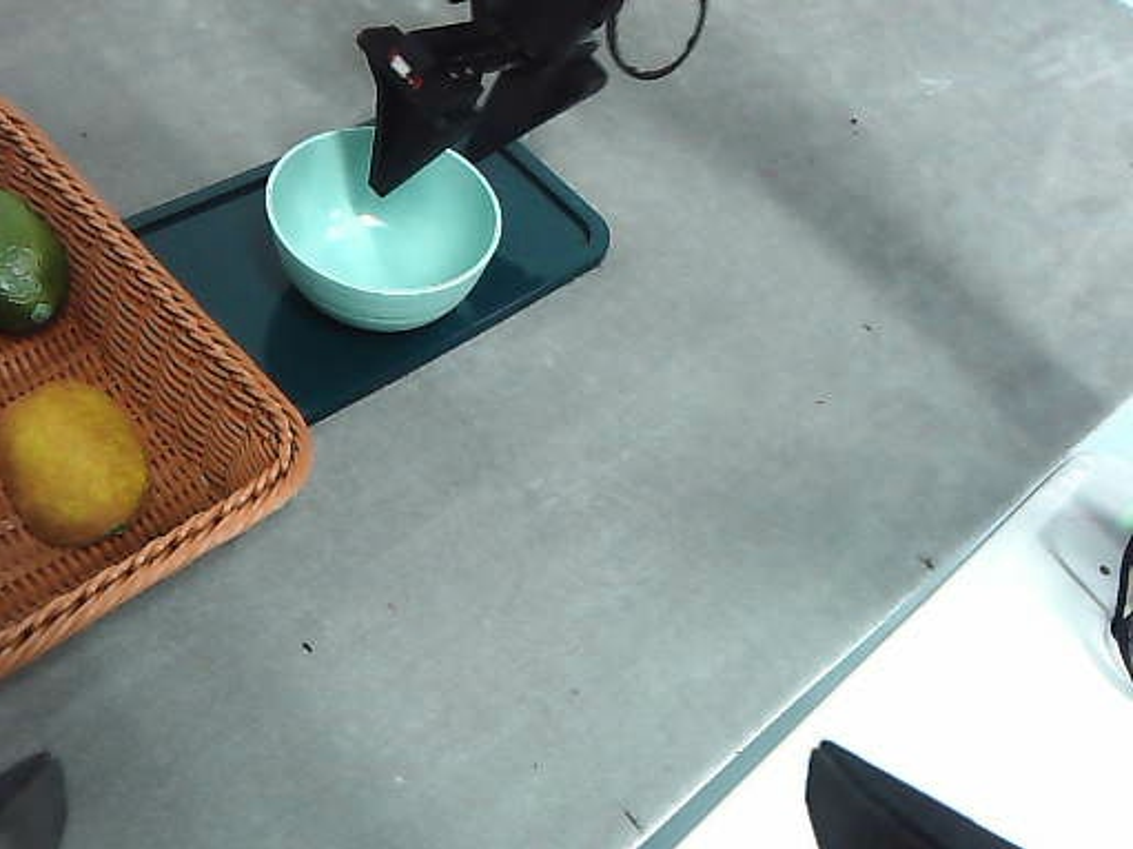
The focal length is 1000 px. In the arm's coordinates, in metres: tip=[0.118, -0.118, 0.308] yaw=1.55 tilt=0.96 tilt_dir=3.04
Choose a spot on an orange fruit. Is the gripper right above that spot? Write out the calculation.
Orange fruit: pixel (67, 459)
Spot straight below the gripper: below the picture
Error right in the picture ≈ -0.129 m
Error up in the picture ≈ 0.212 m
Picture right, in the arm's axes = (cos(yaw), sin(yaw)) = (cos(1.55), sin(1.55)) = (0.021, 1.000)
Picture up, in the arm's axes = (-sin(yaw), cos(yaw)) = (-1.000, 0.021)
Move = error right × picture right + error up × picture up = -0.129 × (0.021, 1.000) + 0.212 × (-1.000, 0.021) = (-0.215, -0.125) m
Target = tip + move = (0.118, -0.118) + (-0.215, -0.125) = (-0.097, -0.243) m
Distance to move = √((-0.215)² + (-0.125)²) = 0.249 m
Lined up (within 0.02 m)? 0.249 ≥ 0.02, so no
